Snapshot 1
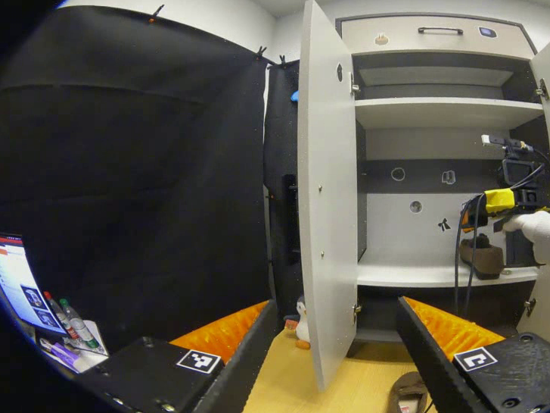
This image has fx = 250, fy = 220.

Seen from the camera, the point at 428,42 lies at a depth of 345 mm.
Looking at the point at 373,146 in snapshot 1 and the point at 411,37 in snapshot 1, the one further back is the point at 373,146 in snapshot 1.
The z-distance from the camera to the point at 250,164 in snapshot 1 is 1072 mm.
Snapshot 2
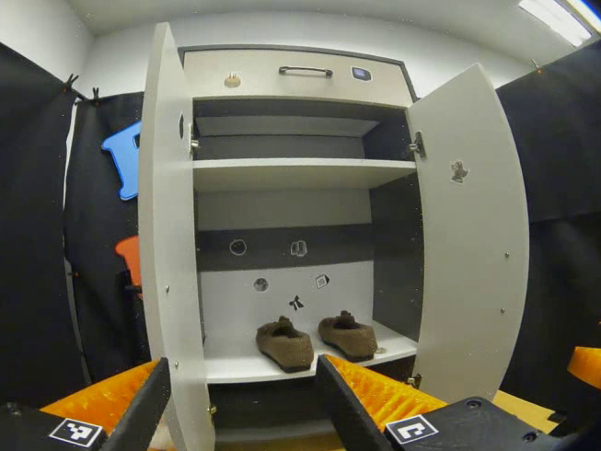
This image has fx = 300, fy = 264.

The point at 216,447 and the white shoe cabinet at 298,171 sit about 728 mm from each other.
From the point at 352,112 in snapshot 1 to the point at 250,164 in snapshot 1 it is 687 mm.
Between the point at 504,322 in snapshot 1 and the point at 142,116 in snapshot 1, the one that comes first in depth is the point at 504,322 in snapshot 1.
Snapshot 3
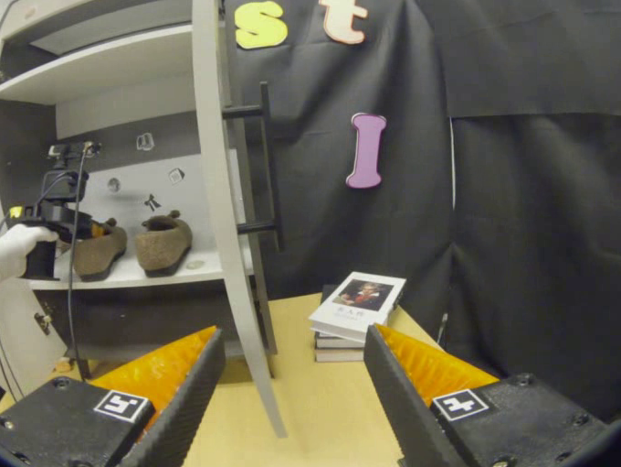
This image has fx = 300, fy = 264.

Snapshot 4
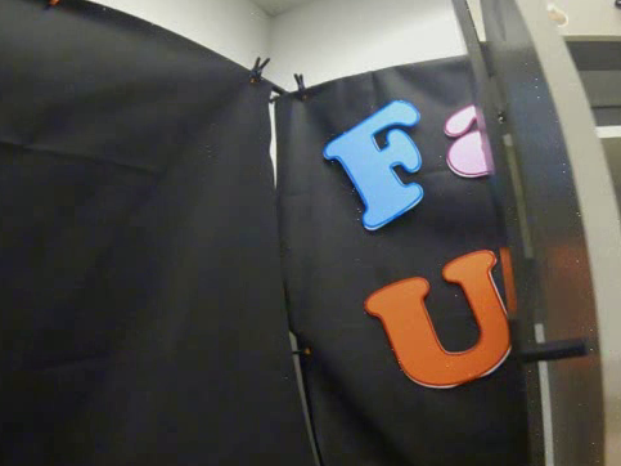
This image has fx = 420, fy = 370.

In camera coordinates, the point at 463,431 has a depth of 775 mm.
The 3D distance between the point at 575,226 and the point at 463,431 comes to 836 mm.
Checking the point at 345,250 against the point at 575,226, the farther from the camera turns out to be the point at 345,250.
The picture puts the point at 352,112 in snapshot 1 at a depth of 438 mm.
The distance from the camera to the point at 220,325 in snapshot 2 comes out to 747 mm.
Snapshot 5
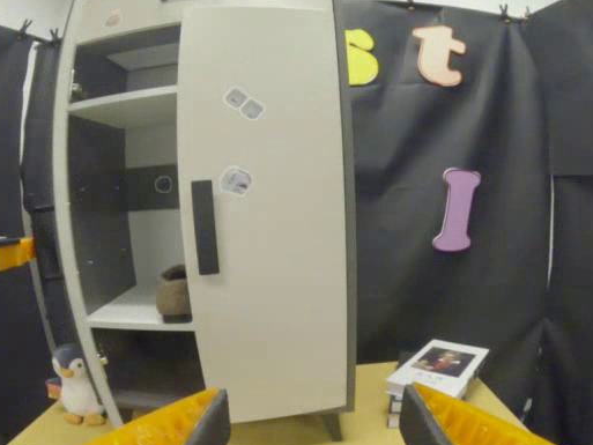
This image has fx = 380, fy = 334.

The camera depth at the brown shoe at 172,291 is 609 mm.
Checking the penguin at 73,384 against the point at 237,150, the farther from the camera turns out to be the penguin at 73,384.
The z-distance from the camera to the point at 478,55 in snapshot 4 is 396 mm.
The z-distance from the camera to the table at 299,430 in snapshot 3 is 434 mm.
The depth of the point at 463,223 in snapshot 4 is 872 mm.
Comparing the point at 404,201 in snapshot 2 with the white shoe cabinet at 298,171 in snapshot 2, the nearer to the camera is the white shoe cabinet at 298,171 in snapshot 2.
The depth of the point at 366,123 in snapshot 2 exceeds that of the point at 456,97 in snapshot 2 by 294 mm.
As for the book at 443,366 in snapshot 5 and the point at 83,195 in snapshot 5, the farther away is the book at 443,366 in snapshot 5.
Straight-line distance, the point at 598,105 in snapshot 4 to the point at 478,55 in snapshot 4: 331 mm.
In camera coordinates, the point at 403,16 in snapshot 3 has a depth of 829 mm.
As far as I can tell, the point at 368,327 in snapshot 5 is 1148 mm from the camera.
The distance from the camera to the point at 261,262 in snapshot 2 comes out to 793 mm.
